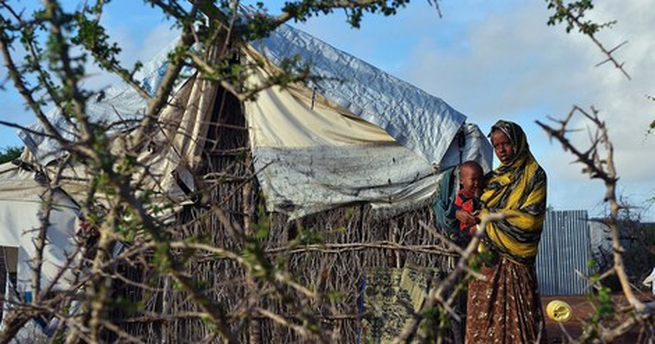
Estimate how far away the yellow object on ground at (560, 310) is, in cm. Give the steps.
Endpoints: (545, 310), (572, 310)
Physical size ~ 24.4 cm
Apparent size = 572 - 545 = 27 px
Focal length ~ 2150 px
Distance = focal length * physical size / apparent size = 2150 * 24.4 / 27 = 1943.0 cm
